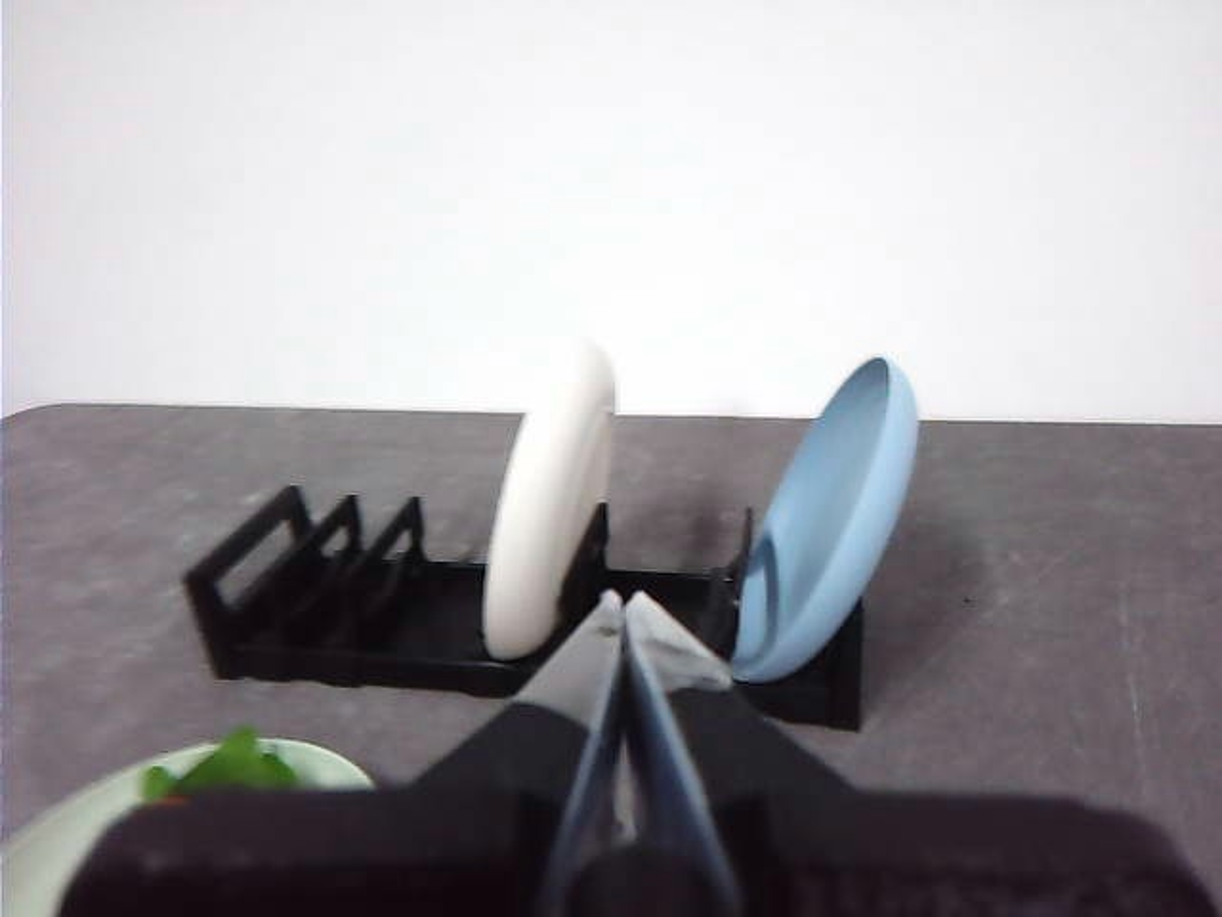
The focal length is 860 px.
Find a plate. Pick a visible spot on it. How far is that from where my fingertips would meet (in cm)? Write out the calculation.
Where the fingertips would meet: pixel (625, 621), depth ≈ 13.4 cm
Plate: pixel (791, 625), depth ≈ 40.9 cm
Forward = object depth − fingertip depth = 40.9 − 13.4 = 27.5 cm
Right of the fingertips ≈ 7.9 cm
Down from the fingertips ≈ 5.5 cm
Straight-line distance = √(forward² + right² + down²) = √(27.5² + 7.9² + 5.5²) = 29.1 cm
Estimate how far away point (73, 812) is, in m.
0.445
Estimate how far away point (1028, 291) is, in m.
0.731
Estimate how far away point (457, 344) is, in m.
0.852
